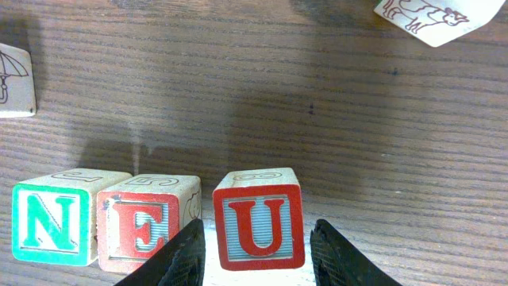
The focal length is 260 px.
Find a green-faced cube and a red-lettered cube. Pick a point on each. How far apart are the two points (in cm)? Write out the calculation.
Green-faced cube: at (53, 198), depth ≈ 9.1 cm
Red-lettered cube: at (256, 194), depth ≈ 8.6 cm
Offset in the image plane ≈ 7.3 cm
Depth offset = 9.1 − 8.6 = 0.5 cm
Total distance = √(offset in the image plane² + depth offset²) = √(7.3² + 0.5²) = 7.3 cm
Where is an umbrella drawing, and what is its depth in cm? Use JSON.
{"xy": [13, 68], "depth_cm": 10.9}
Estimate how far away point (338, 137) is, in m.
0.113
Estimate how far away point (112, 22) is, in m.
0.114
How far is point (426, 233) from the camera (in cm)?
11.5
